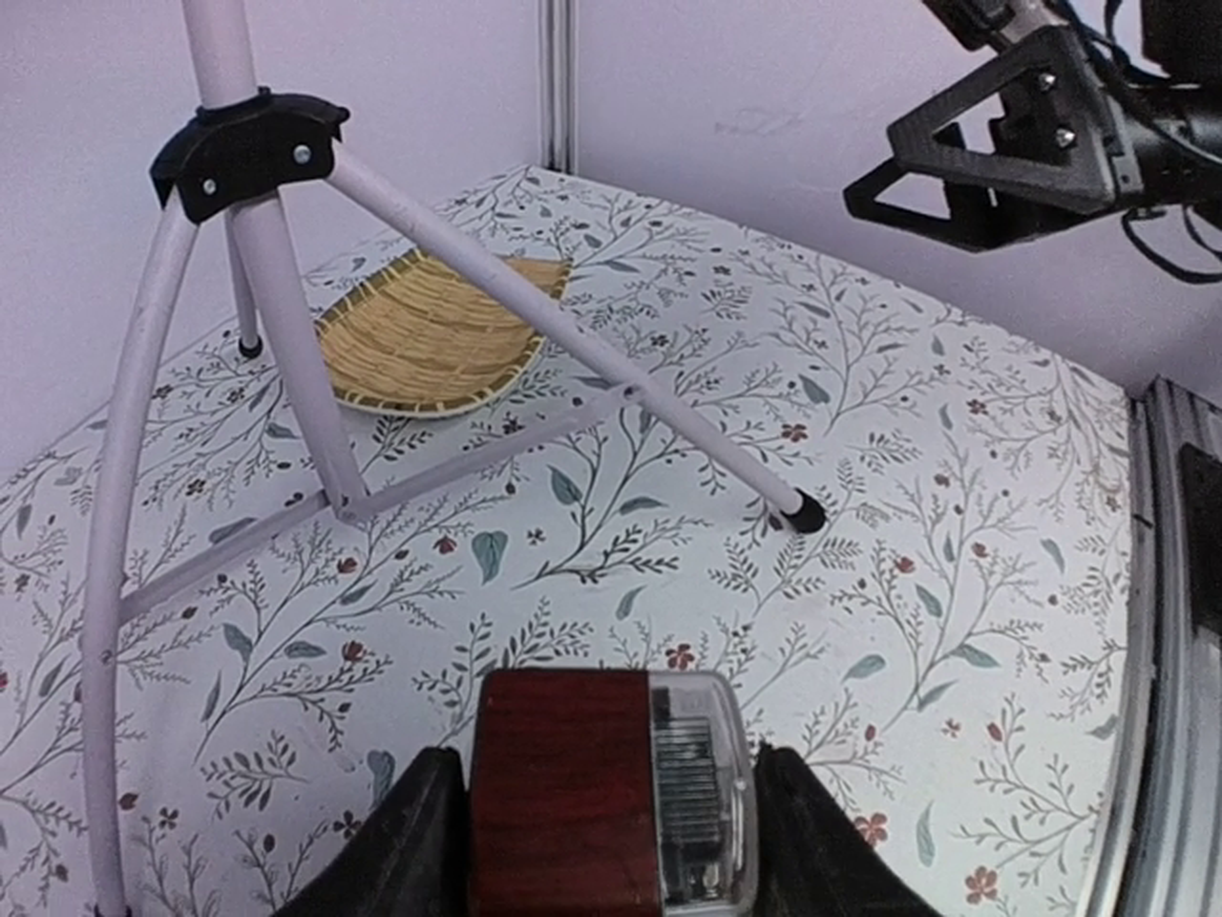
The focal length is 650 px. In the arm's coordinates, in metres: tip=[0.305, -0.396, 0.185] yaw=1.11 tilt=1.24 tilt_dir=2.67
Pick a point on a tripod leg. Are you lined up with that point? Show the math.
Tripod leg: pixel (358, 182)
Spot straight below the gripper: (607, 780)
Error right in the picture ≈ -0.081 m
Error up in the picture ≈ 0.162 m
Picture right, in the arm's axes = (cos(yaw), sin(yaw)) = (cos(1.11), sin(1.11)) = (0.445, 0.896)
Picture up, in the arm's axes = (-sin(yaw), cos(yaw)) = (-0.896, 0.445)
Move = error right × picture right + error up × picture up = -0.081 × (0.445, 0.896) + 0.162 × (-0.896, 0.445) = (-0.181, 0.000) m
New position = tip + move = (0.305, -0.396) + (-0.181, 0.000) = (0.124, -0.396) m
Distance to move = √((-0.181)² + 0.000²) = 0.181 m
Lined up (within 0.02 m)? 0.181 ≥ 0.02, so no
